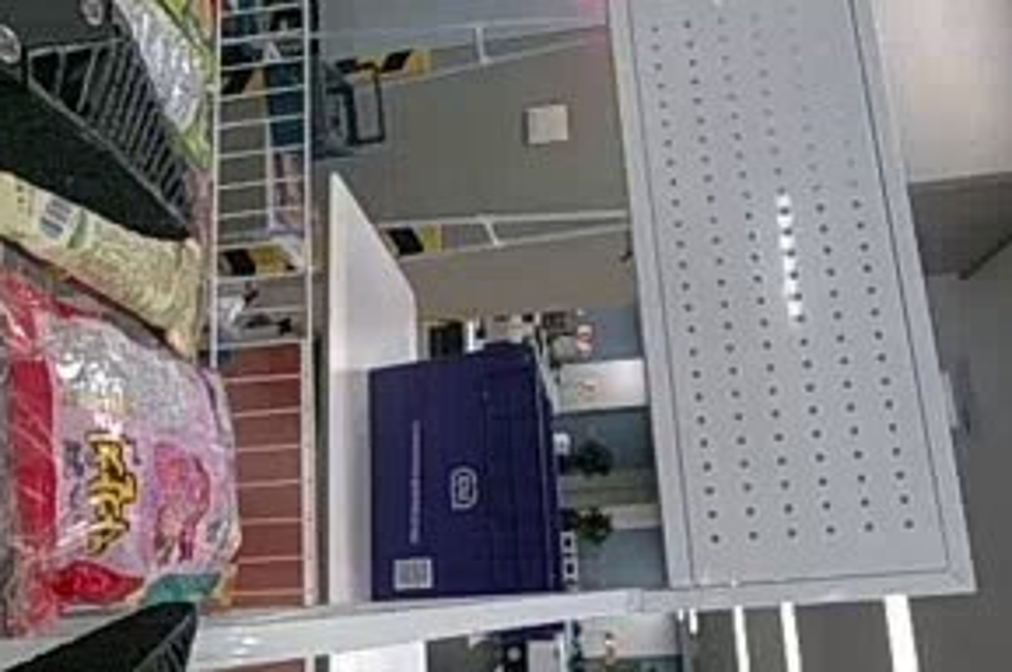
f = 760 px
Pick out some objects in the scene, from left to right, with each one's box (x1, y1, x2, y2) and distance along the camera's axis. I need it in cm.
dark blue box: [371, 343, 564, 598]; 137.0 cm
white perforated metal panel: [613, 0, 973, 598]; 52.2 cm

